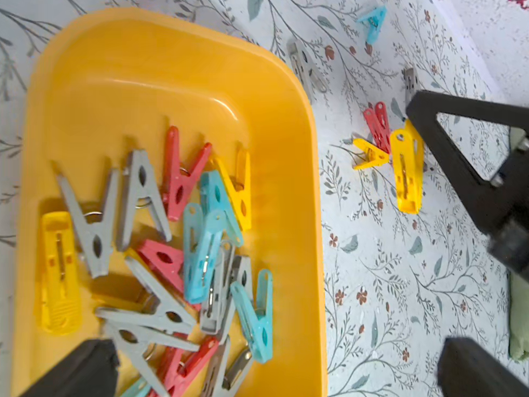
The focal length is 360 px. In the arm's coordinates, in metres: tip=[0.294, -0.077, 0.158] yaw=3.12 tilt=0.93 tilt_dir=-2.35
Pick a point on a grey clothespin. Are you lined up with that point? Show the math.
Grey clothespin: pixel (94, 235)
Where the gripper would land if lowered vertically: (107, 281)
Offset right in the image ~ -0.011 m
Offset up in the image ~ 0.025 m
Image right, in the arm's axes = (cos(yaw), sin(yaw)) = (cos(3.12), sin(3.12)) = (-1.000, 0.022)
Image up, in the arm's axes = (-sin(yaw), cos(yaw)) = (-0.022, -1.000)
Move = offset right * image right + offset up * image up = -0.011 * (-1.000, 0.022) + 0.025 * (-0.022, -1.000) = (0.010, -0.025) m
Target = tip + move = (0.294, -0.077) + (0.010, -0.025) = (0.304, -0.102) m
Distance to move = sqrt(0.010**2 + (-0.025)**2) = 0.027 m
Lined up (within 0.02 m)? 0.027 >= 0.02, so no
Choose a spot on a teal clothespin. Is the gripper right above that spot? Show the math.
Teal clothespin: pixel (256, 318)
Where the gripper would land if lowered vertically: (107, 281)
Offset right in the image ~ 0.090 m
Offset up in the image ~ -0.031 m
Image right, in the arm's axes = (cos(yaw), sin(yaw)) = (cos(3.12), sin(3.12)) = (-1.000, 0.022)
Image up, in the arm's axes = (-sin(yaw), cos(yaw)) = (-0.022, -1.000)
Move = offset right * image right + offset up * image up = 0.090 * (-1.000, 0.022) + (-0.031) * (-0.022, -1.000) = (-0.089, 0.033) m
Target = tip + move = (0.294, -0.077) + (-0.089, 0.033) = (0.205, -0.044) m
Distance to move = sqrt((-0.089)**2 + 0.033**2) = 0.095 m
Lined up (within 0.02 m)? 0.095 >= 0.02, so no
